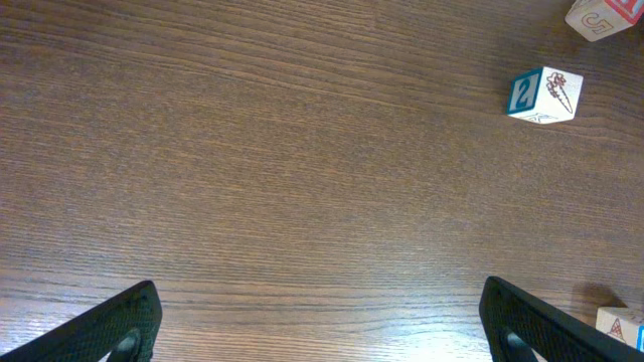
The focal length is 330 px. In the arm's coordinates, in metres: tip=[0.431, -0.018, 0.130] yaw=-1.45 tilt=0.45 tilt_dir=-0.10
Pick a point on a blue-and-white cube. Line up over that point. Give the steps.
Blue-and-white cube: pixel (546, 88)
Where the gripper would land: (300, 225)
Error right in the image ~ 0.163 m
Error up in the image ~ 0.096 m
Image right, in the arm's axes = (cos(yaw), sin(yaw)) = (cos(-1.45), sin(-1.45)) = (0.121, -0.993)
Image up, in the arm's axes = (-sin(yaw), cos(yaw)) = (0.993, 0.121)
Move = error right * image right + error up * image up = 0.163 * (0.121, -0.993) + 0.096 * (0.993, 0.121) = (0.115, -0.150) m
New position = tip + move = (0.431, -0.018) + (0.115, -0.150) = (0.546, -0.168) m
Length of the move = sqrt(0.115**2 + (-0.150)**2) = 0.189 m
Lined up to begin with (within 0.02 m)? 0.189 >= 0.02, so no
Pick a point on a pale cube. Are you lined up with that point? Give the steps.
Pale cube: pixel (598, 18)
Where the gripper would land: (300, 225)
Error right in the image ~ 0.211 m
Error up in the image ~ 0.152 m
Image right, in the arm's axes = (cos(yaw), sin(yaw)) = (cos(-1.45), sin(-1.45)) = (0.121, -0.993)
Image up, in the arm's axes = (-sin(yaw), cos(yaw)) = (0.993, 0.121)
Move = error right * image right + error up * image up = 0.211 * (0.121, -0.993) + 0.152 * (0.993, 0.121) = (0.176, -0.191) m
New position = tip + move = (0.431, -0.018) + (0.176, -0.191) = (0.607, -0.209) m
Length of the move = sqrt(0.176**2 + (-0.191)**2) = 0.260 m
Lined up (within 0.02 m)? 0.260 >= 0.02, so no
